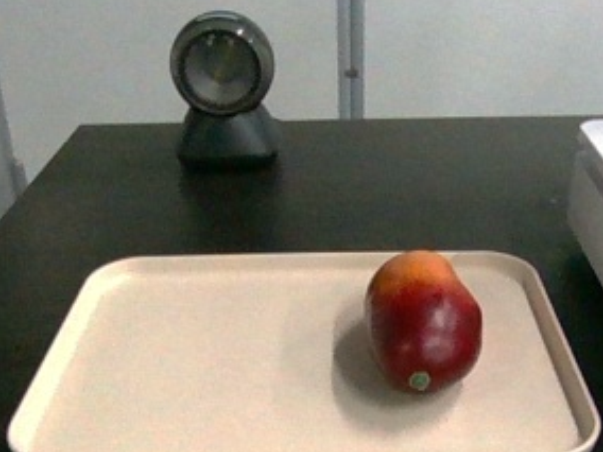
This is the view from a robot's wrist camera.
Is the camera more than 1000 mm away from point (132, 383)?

Nope.

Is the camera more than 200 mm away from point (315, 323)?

Yep.

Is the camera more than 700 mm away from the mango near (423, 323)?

Nope.

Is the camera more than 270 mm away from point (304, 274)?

Yep.

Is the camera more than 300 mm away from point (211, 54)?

Yep.

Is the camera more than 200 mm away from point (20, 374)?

Yep.

